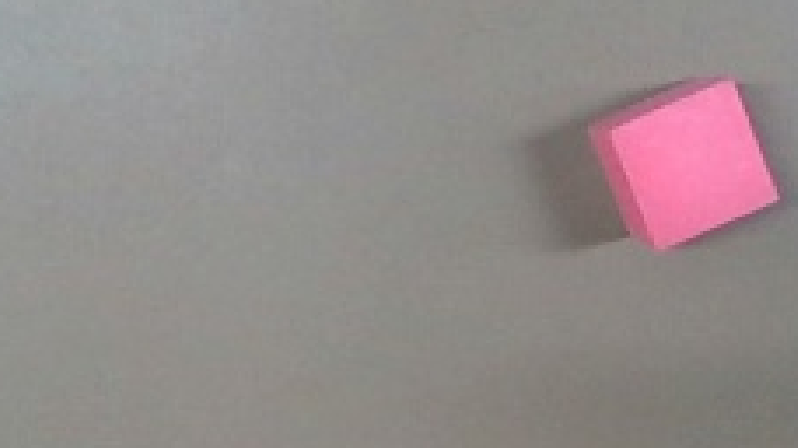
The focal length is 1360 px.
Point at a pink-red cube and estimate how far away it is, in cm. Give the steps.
Location: (687, 169)
Edges: (612, 192), (755, 134)
Apparent size = √((755 − 612)² + (192 − 134)²) = 154 px
Physical size ≈ 6.7 cm
Depth = focal length × physical size / apparent size = 1360 × 6.7 / 154 = 59.2 cm
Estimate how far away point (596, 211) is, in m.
0.67
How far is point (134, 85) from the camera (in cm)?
66.7
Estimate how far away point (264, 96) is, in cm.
66.5
